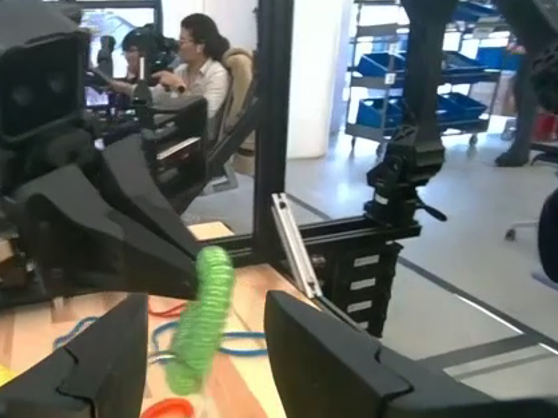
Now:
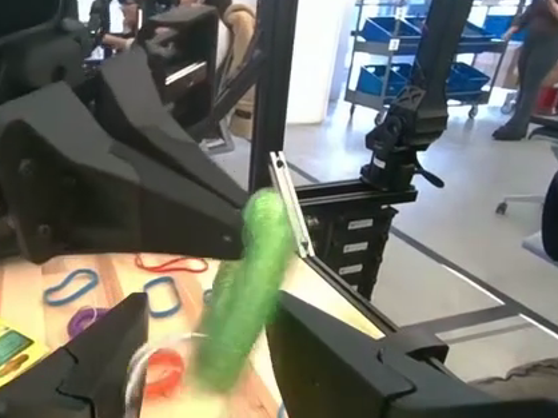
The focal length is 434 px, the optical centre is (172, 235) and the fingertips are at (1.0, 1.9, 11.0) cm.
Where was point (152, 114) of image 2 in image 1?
[142, 186]
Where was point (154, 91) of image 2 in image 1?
[145, 168]
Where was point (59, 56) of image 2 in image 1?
[73, 144]
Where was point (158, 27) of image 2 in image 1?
[155, 114]
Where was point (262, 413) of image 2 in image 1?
out of view
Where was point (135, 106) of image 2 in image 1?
[128, 181]
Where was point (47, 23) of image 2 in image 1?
[66, 116]
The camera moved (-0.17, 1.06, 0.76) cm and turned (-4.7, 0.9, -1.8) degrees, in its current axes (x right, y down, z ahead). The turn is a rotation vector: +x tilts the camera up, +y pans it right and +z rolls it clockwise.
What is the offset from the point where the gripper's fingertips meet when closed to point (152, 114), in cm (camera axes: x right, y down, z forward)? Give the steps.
Same point in image 1: (142, 186)
Lens distortion: small
Corrected for the turn = (142, 186) rotated by (4.7, -0.9, 1.8) degrees = (137, 148)
Shift in y = 148 − 114 = 34 px
Pixels from centre = 148 − 235 = -87 px
Depth = (focal length × move down − pixels from centre × move ahead) ÷ shift = (434 × 1.06 − (-87) × 0.76) ÷ 34 = (460.04 − (-66.12)) ÷ 34 = 526.16 ÷ 34 = 15.5 cm
Right of the camera = (x − centre x) × depth ÷ focal length = (152 − 172) × 15.5 ÷ 434 = -0.7 cm
Down from the camera = (y − centre y) × depth ÷ focal length = (114 − 235) × 15.5 ÷ 434 = -4.3 cm
Offset = (right, down, depth) − fingertips = (-0.7, -4.3, 15.5) − (1.0, 1.9, 11.0) = (-1.7, -6.2, 4.5) cm
Would closing now pinch that exact spot? no
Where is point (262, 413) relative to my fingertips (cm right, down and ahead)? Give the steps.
Same point in image 1: out of view, so can't triangulate
Estimated depth ≈ 33.8 cm
Right of the camera ≈ 7.1 cm
Down from the camera ≈ 14.0 cm
Offset = (right, down, depth) − fingertips = (7.1, 14.0, 33.8) − (1.0, 1.9, 11.0) = (6.1, 12.1, 22.8) cm
Would closing now pinch that exact spot? no
